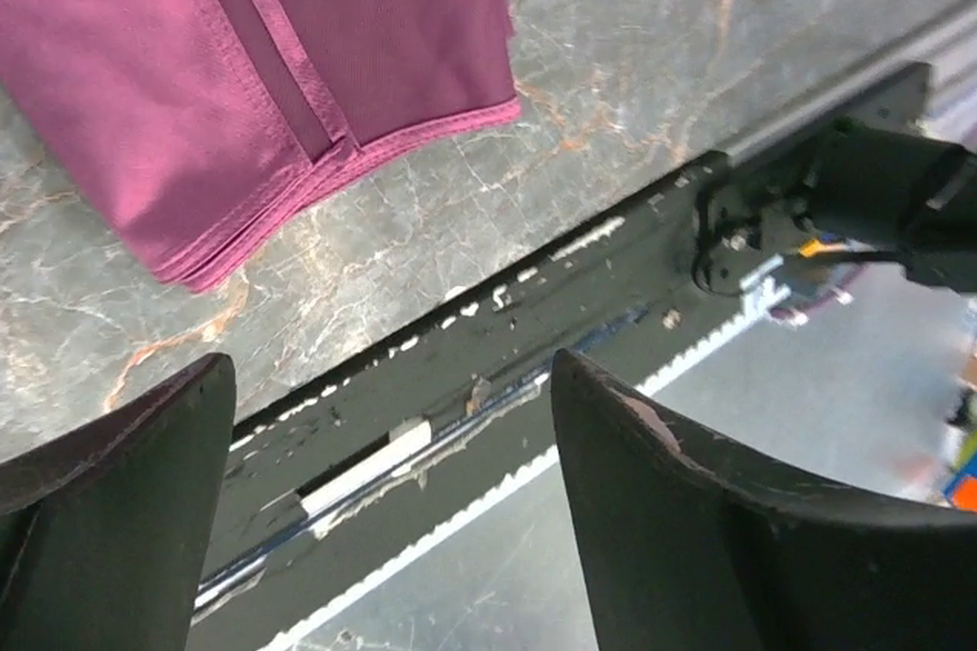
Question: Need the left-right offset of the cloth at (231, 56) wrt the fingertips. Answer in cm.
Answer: left 5.1

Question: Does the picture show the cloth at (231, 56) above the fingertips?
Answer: yes

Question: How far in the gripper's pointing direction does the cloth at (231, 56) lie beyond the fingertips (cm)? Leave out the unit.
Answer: 11.3

